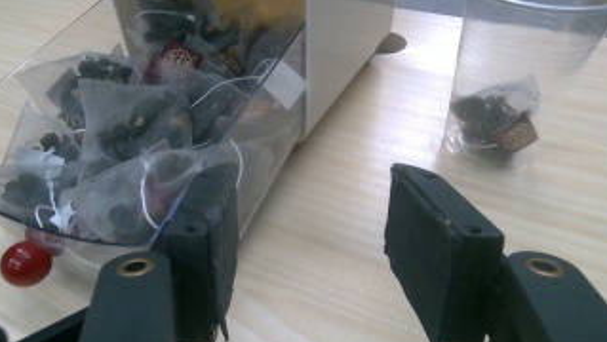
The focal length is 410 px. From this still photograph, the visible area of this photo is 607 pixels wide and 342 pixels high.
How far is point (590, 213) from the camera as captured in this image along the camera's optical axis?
0.711ft

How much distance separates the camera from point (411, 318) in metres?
0.172

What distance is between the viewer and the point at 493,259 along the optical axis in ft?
0.240

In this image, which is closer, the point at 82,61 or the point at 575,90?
the point at 82,61

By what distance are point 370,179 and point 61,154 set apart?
0.158 metres

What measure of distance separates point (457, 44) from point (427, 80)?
72 millimetres

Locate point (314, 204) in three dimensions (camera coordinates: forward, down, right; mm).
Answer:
(218, 17, 6)

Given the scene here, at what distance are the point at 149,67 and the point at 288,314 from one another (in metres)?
0.134

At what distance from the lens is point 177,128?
17.8cm

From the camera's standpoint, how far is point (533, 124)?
22.3cm

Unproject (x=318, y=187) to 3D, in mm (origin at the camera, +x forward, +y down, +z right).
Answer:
(228, 9, 8)

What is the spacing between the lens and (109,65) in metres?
0.201

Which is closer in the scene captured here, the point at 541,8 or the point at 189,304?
the point at 189,304

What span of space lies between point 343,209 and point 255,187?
0.053 metres

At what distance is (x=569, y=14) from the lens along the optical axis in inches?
6.80

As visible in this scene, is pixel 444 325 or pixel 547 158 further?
pixel 547 158

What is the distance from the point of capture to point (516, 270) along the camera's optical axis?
0.068 metres
